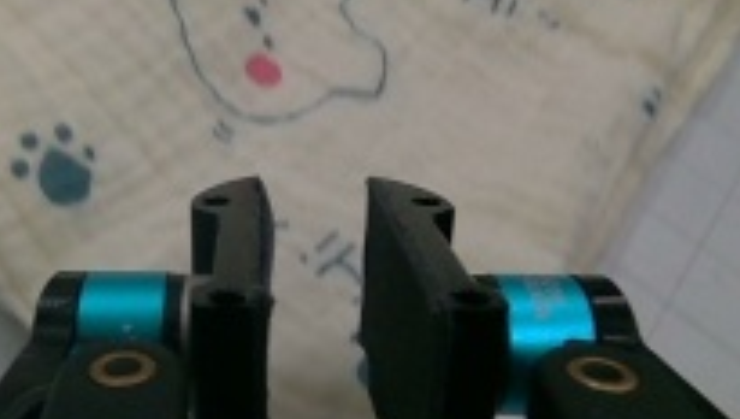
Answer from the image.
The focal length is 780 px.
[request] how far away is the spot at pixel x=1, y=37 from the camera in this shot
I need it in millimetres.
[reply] Roughly 133 millimetres from the viewpoint.
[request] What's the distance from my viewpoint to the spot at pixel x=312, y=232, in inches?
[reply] The camera is 5.0 inches from the spot at pixel x=312, y=232.
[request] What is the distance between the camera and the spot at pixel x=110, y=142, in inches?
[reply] That's 5.1 inches.
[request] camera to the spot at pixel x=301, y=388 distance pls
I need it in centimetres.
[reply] 10.1 centimetres, roughly.
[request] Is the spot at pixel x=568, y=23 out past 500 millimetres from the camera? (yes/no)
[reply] no
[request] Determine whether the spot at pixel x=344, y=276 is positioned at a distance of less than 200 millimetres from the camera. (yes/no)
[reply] yes
